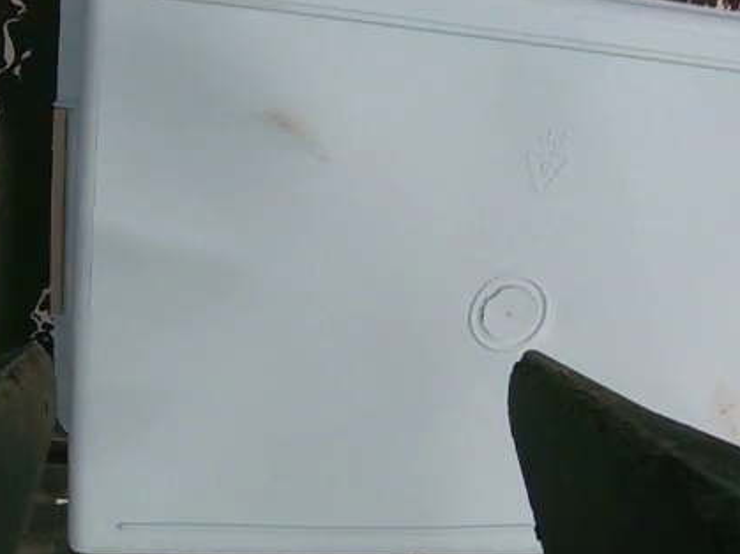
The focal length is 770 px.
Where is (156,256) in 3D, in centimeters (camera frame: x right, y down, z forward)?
(-6.1, -0.6, 21.2)

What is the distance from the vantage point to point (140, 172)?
202 millimetres

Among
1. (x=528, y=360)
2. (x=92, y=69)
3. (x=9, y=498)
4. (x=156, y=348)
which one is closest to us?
(x=9, y=498)

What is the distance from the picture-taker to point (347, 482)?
0.253m

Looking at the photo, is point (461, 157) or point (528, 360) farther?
point (461, 157)

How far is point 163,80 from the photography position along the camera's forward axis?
19.5 cm

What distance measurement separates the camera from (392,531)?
26.7cm

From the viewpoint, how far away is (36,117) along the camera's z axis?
0.264m

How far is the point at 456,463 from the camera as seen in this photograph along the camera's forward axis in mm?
261

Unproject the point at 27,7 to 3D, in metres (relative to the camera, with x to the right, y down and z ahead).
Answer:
(-0.118, -0.093, 0.250)

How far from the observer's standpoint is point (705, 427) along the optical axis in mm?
281

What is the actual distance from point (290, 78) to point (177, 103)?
0.031 m

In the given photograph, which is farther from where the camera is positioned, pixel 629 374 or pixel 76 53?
pixel 629 374

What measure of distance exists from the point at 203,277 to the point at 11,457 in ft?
0.335

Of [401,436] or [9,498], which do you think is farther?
[401,436]

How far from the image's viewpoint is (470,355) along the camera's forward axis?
24.8cm

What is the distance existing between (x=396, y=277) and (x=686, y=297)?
0.100m

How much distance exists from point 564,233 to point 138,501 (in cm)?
15.8

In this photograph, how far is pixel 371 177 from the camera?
219 mm

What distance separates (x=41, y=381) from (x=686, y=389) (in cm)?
21.9

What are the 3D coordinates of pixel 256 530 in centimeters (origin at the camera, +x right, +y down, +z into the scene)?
(-3.8, 8.5, 25.4)

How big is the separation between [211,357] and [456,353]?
77 millimetres

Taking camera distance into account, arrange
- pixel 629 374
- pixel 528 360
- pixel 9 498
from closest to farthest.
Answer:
pixel 9 498 → pixel 528 360 → pixel 629 374
